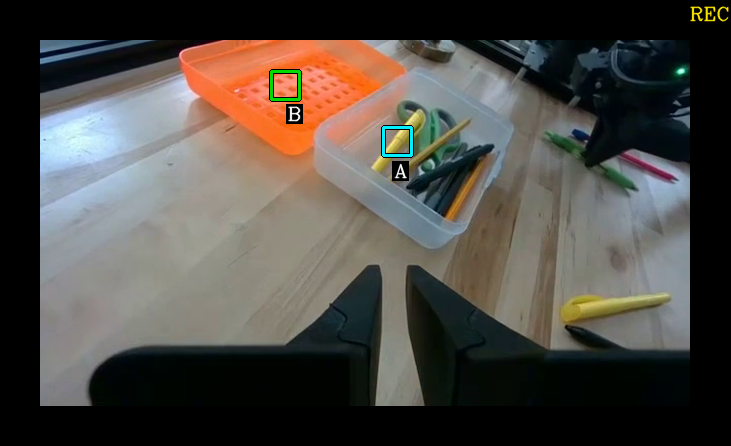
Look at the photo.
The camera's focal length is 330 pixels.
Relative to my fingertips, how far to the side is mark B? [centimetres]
9.5 to the left
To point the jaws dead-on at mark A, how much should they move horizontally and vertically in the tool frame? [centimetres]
1.7 to the right, 2.4 up
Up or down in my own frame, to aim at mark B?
up
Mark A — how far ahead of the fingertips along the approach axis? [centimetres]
21.6
